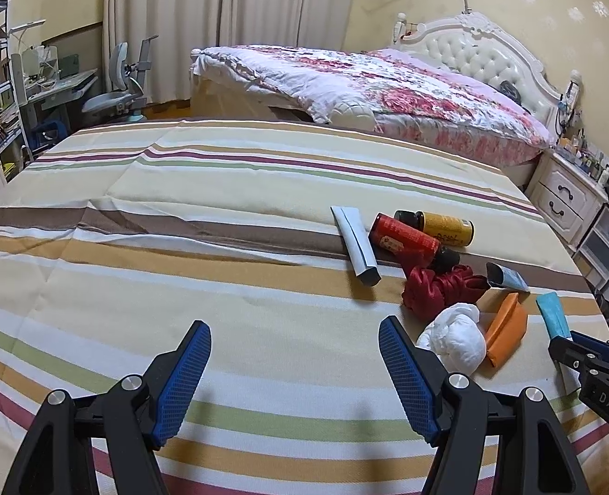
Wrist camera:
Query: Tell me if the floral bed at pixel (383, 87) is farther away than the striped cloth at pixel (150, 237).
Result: yes
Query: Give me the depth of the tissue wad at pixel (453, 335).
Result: 12.5 cm
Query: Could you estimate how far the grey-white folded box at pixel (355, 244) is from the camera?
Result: 19.1 cm
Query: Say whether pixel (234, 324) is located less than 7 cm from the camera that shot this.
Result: no
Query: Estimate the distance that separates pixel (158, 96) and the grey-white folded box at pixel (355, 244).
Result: 283.8 cm
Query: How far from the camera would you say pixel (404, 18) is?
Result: 210.5 cm
